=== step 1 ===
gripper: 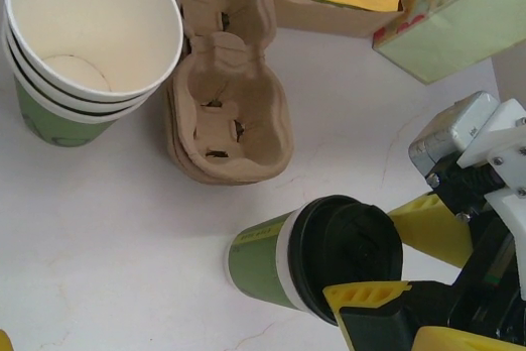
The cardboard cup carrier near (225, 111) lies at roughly 36 cm from the camera.
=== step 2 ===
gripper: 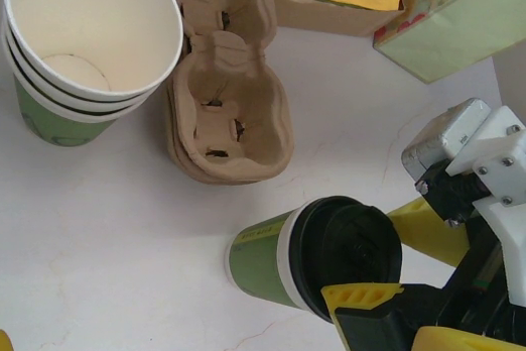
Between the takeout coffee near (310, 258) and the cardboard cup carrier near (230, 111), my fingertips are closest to the takeout coffee.
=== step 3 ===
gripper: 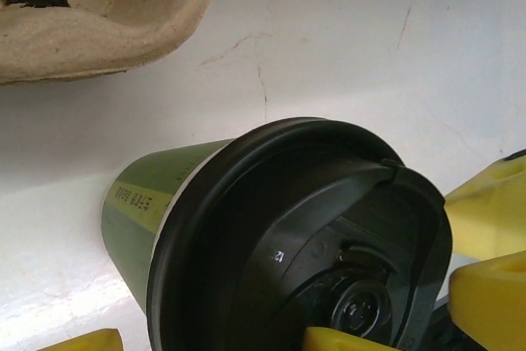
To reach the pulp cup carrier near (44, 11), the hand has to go left.
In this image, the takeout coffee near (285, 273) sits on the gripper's right.
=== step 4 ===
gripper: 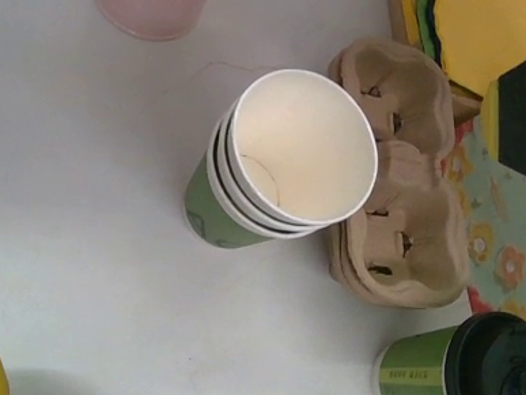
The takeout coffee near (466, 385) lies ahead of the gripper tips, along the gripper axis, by 16 cm.
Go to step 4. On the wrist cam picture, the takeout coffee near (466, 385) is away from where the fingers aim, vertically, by 18 cm down.
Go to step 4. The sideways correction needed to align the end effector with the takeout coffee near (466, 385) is 12 cm to the right.
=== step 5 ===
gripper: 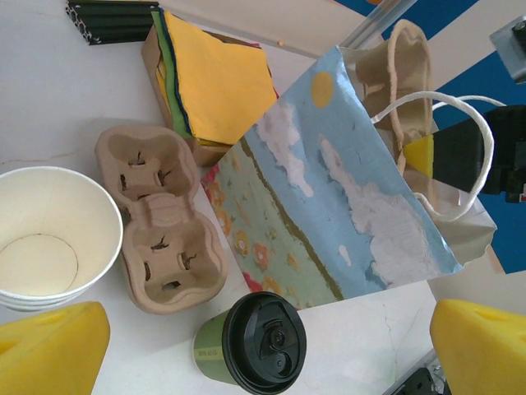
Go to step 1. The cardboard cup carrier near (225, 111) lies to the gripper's right.
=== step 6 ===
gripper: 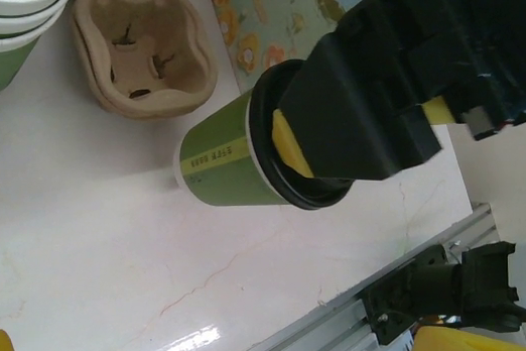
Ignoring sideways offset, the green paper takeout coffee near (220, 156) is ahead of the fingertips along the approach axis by 16 cm.
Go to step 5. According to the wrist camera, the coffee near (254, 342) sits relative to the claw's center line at 16 cm down.
